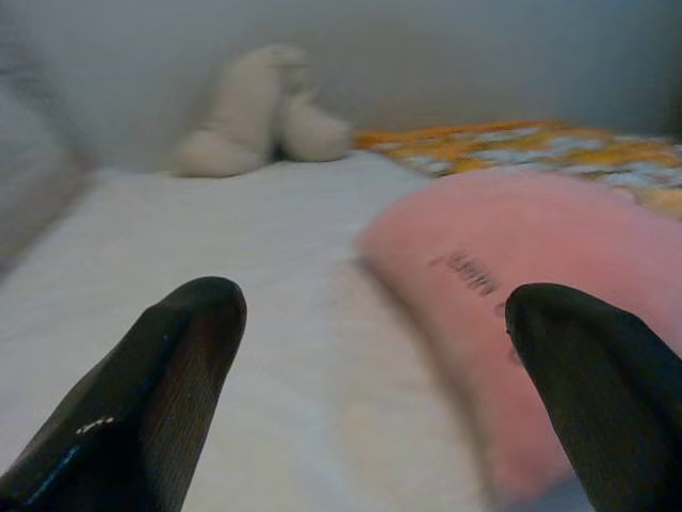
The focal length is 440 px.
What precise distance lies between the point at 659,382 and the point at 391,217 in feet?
1.455

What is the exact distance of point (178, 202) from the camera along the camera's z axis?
0.891 meters

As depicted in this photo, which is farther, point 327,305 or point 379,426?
point 327,305

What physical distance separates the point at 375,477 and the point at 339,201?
62.4 centimetres

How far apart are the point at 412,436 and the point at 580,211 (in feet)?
0.737

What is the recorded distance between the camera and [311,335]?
1.441ft

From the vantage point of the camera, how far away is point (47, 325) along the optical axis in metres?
0.480

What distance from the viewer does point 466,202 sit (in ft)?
1.313

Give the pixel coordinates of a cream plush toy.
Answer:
(257, 107)

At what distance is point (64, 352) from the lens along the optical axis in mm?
431

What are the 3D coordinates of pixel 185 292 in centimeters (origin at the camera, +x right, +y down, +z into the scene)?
(-3.2, 0.7, 8.6)

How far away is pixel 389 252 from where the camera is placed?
0.472 m

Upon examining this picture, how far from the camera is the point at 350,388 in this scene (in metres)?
0.367

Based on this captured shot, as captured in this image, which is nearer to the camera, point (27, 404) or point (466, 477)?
point (466, 477)

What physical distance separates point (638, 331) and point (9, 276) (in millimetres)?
737

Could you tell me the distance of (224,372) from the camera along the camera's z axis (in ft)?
0.310

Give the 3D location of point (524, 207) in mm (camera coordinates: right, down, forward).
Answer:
(155, -43, 378)

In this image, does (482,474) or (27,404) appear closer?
(482,474)
